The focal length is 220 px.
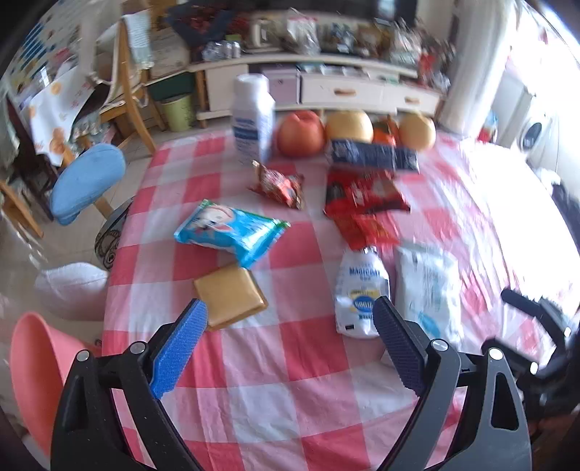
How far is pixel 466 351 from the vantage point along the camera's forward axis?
17.1 centimetres

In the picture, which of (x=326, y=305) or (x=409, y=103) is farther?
(x=409, y=103)

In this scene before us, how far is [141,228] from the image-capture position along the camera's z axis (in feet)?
0.835

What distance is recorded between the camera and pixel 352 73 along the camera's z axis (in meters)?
1.076

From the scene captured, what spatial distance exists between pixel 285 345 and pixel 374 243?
12.8cm

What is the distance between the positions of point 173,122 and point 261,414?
1.565 metres

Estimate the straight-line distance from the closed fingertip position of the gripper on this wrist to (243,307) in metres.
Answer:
0.083

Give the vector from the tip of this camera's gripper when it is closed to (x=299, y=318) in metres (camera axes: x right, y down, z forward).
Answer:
(0.007, 0.039, 0.070)

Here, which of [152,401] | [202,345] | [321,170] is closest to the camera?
[152,401]

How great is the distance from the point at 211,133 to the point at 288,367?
1.359ft

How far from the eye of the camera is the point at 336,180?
291 mm

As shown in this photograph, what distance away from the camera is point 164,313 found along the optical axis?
0.640 feet

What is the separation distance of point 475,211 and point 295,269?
13.15 inches

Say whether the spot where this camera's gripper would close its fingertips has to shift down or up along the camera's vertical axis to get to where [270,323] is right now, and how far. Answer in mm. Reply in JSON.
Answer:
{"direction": "down", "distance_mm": 43}

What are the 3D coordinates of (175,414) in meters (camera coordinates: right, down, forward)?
(-0.108, 0.163, 0.138)

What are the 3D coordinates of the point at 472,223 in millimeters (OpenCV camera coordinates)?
(294, -27, 276)

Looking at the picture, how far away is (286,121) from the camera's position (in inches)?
11.57

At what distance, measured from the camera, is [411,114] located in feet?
1.078

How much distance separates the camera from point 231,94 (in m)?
1.072

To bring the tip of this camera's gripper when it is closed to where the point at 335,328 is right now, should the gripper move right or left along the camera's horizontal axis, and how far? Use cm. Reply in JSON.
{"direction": "right", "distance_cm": 4.1}

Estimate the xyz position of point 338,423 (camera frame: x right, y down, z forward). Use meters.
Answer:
(0.041, 0.162, 0.143)

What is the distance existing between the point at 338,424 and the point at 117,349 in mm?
236

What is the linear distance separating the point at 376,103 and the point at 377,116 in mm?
127

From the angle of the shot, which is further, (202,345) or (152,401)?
(202,345)

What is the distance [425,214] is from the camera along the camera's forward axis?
0.280m

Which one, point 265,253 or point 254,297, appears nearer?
point 254,297

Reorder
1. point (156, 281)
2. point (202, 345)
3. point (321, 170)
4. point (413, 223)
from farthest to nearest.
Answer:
point (321, 170)
point (413, 223)
point (156, 281)
point (202, 345)
